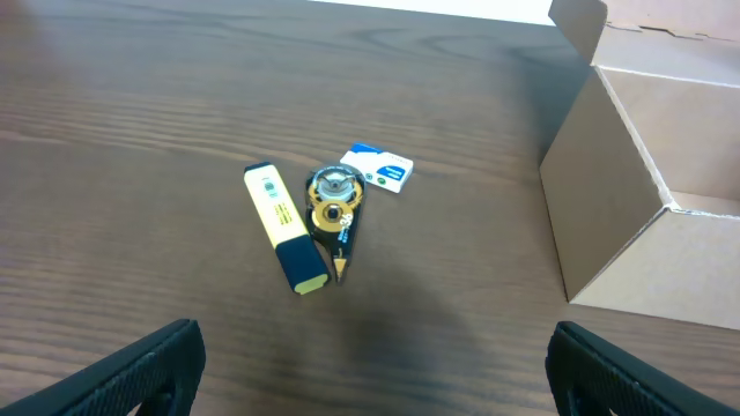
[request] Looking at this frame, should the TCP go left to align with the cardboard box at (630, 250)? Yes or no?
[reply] No
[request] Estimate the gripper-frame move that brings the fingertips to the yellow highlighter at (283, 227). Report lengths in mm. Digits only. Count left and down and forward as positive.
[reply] (59, 50, 151)
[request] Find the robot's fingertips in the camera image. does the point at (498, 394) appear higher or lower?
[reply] Lower
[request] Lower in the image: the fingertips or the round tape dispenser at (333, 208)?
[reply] The fingertips
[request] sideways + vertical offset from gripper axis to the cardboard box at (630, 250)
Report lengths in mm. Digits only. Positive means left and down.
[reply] (-143, 39)
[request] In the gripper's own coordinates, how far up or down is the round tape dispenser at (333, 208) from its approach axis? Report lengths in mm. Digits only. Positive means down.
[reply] 47
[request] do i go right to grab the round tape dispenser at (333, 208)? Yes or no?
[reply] No
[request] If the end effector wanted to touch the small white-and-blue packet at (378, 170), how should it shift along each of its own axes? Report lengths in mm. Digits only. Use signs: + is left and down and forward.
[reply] (-5, 32, 212)
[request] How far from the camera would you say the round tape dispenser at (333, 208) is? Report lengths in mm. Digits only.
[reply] 270
